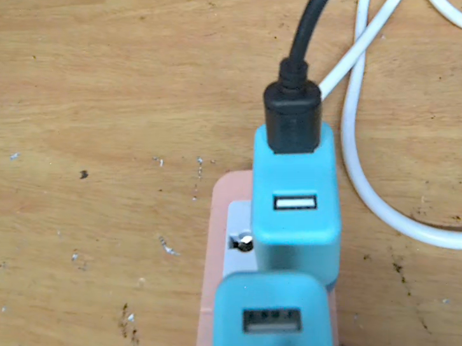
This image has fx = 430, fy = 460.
Find the true width of the black USB plug. -> 1.5 cm
How far would I have to move to get from the teal charger at pixel column 269, row 305 to the black USB plug at pixel column 294, row 117 in a straight line? -> 4.7 cm
Which of the black USB plug and the teal charger is at the front, depth-wise? -> The teal charger
